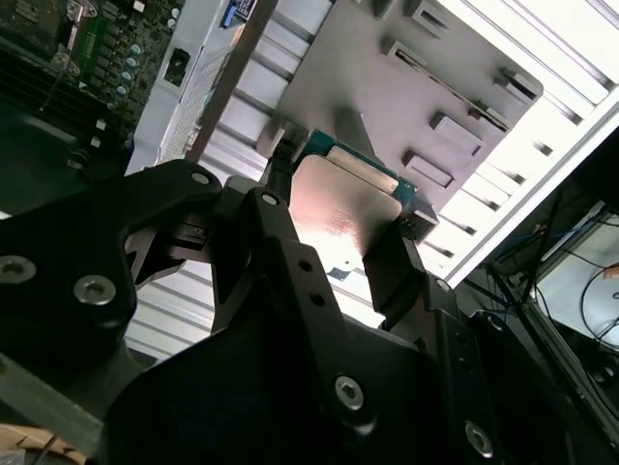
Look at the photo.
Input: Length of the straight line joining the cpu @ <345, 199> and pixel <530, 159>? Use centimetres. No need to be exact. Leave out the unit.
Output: 37
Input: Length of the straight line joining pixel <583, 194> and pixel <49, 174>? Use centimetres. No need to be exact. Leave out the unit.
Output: 158
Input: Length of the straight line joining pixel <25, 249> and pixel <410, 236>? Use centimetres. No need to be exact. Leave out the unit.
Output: 12
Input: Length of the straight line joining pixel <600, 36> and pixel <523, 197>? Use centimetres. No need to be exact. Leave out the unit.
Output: 17
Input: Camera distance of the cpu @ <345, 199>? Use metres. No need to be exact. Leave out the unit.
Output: 0.14
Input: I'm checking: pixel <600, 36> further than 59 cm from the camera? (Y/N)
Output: N
